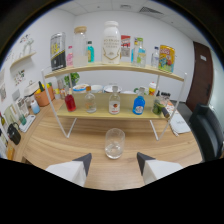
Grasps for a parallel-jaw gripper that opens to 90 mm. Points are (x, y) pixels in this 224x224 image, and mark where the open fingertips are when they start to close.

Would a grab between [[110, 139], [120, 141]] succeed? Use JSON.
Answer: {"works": false, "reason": "too_narrow"}

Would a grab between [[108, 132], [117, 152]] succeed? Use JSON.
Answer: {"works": false, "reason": "blocked"}

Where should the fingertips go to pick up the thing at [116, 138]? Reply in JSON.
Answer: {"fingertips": [[102, 140], [127, 141]]}

